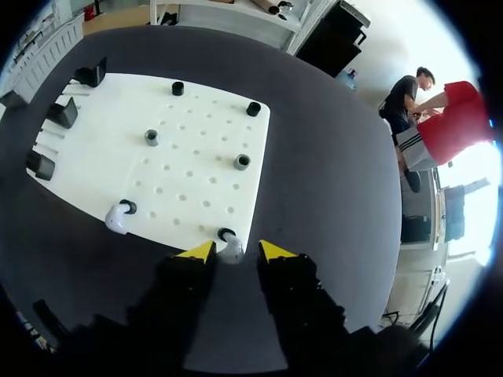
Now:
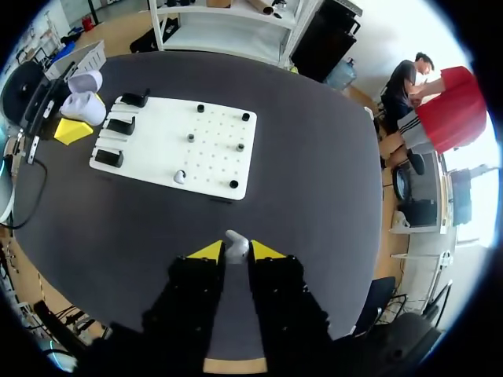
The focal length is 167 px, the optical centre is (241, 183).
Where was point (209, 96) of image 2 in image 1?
[197, 76]
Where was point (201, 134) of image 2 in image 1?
[172, 132]
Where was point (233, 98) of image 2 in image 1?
[232, 81]
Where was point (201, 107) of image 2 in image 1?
[179, 86]
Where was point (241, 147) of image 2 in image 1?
[244, 161]
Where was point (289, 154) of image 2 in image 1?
[316, 177]
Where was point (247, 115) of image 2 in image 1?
[256, 107]
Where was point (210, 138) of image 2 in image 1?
[187, 140]
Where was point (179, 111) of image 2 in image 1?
[144, 93]
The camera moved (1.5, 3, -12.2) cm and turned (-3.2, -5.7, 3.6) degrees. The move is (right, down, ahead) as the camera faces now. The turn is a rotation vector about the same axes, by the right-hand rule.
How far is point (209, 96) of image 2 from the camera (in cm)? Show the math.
Same point in image 1: (197, 76)
Lens distortion: too large to triangulate
Depth ≈ 28.4 cm
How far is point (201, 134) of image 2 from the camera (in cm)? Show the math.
Same point in image 1: (172, 132)
Lens distortion: too large to triangulate
Depth ≈ 26.0 cm
